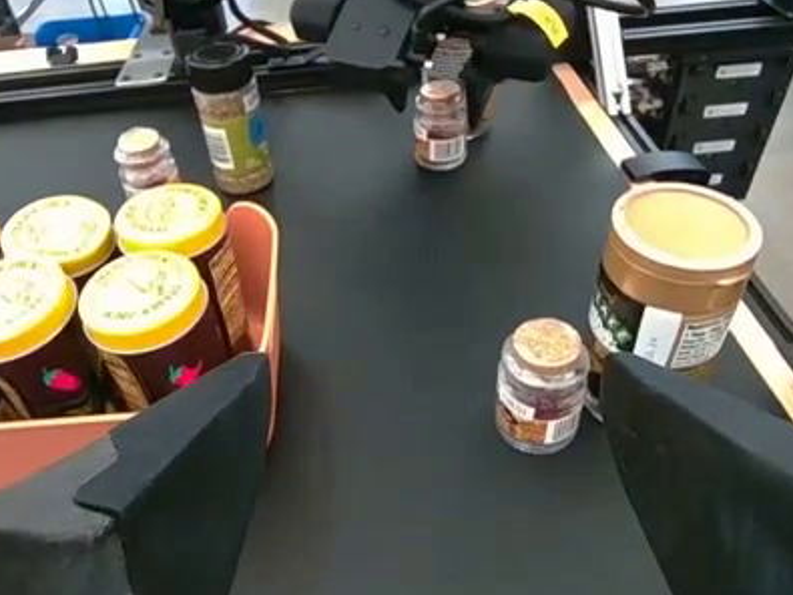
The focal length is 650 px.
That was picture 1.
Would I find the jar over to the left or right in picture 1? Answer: right
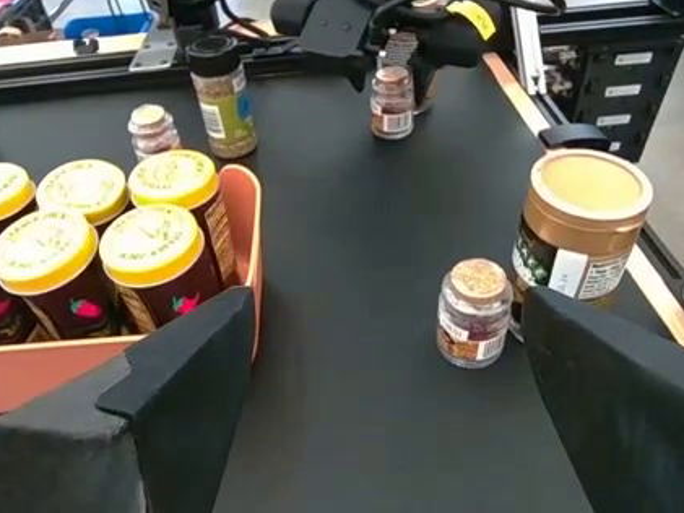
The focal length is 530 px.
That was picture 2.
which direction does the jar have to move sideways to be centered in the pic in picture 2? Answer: left
